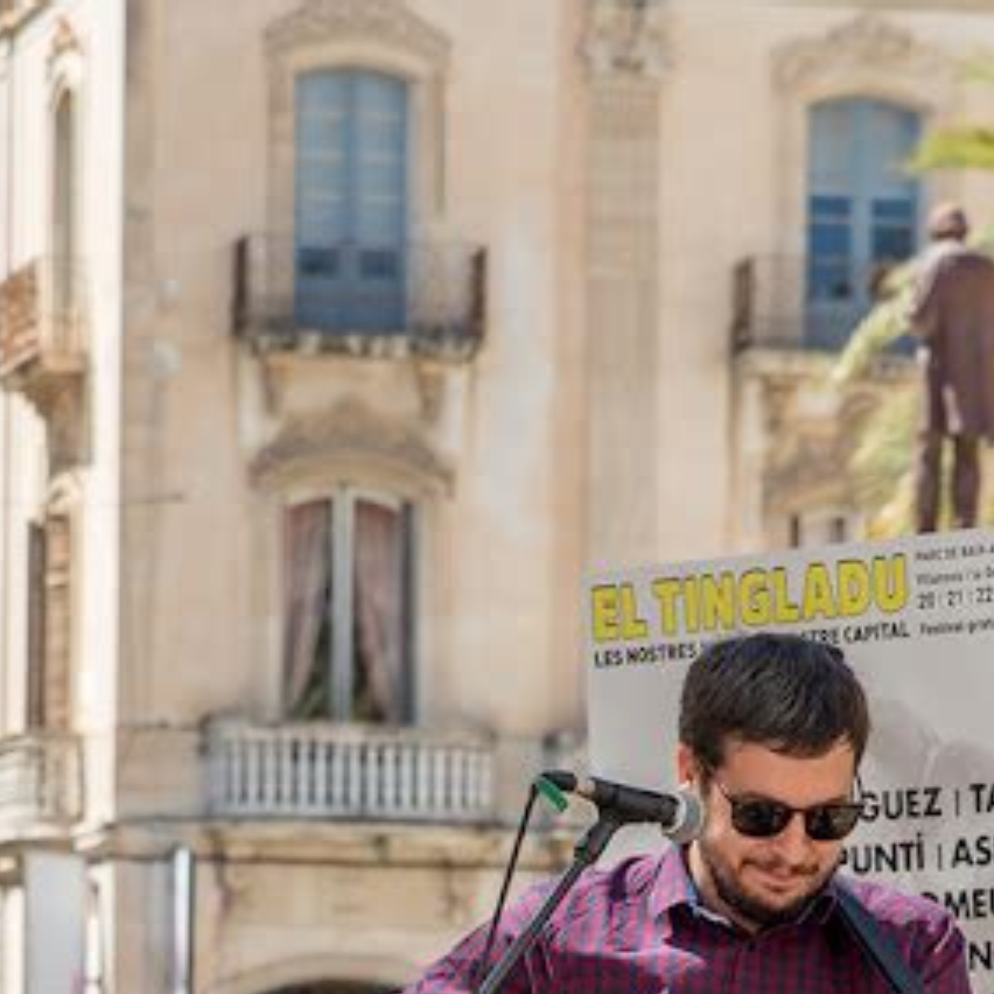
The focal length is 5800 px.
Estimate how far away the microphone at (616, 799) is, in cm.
666.1
